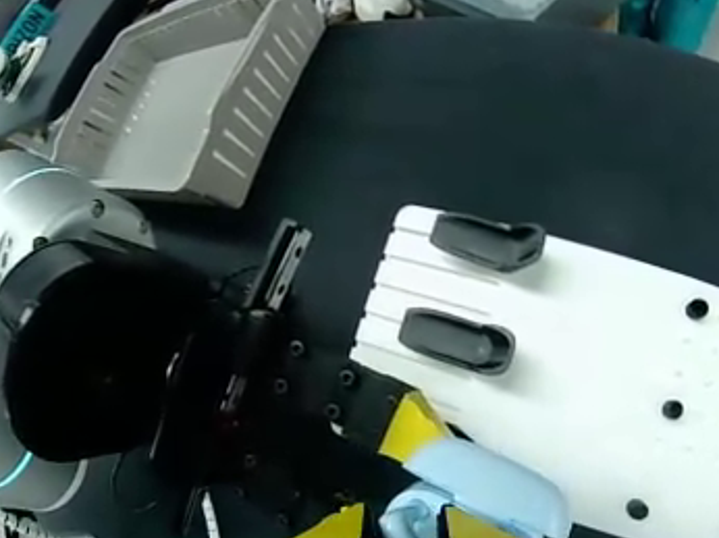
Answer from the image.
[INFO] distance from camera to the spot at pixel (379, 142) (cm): 33.2
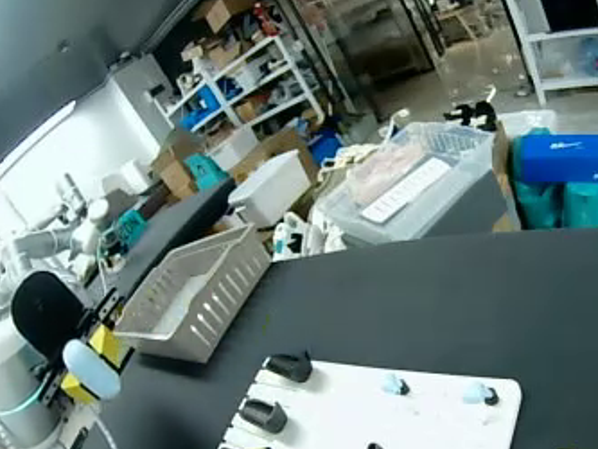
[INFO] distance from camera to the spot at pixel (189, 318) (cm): 53.3
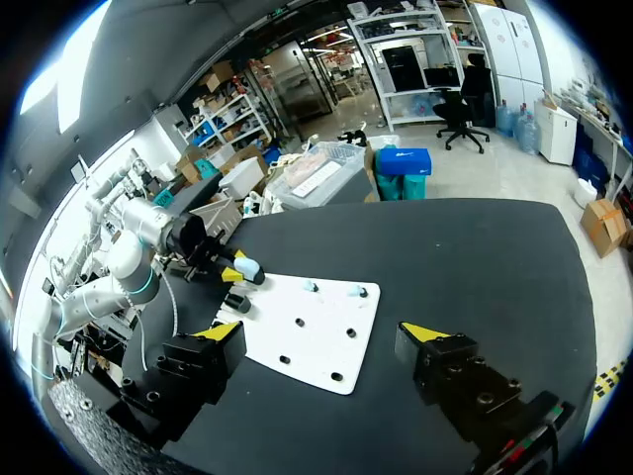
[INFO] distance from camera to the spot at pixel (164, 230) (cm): 32.4
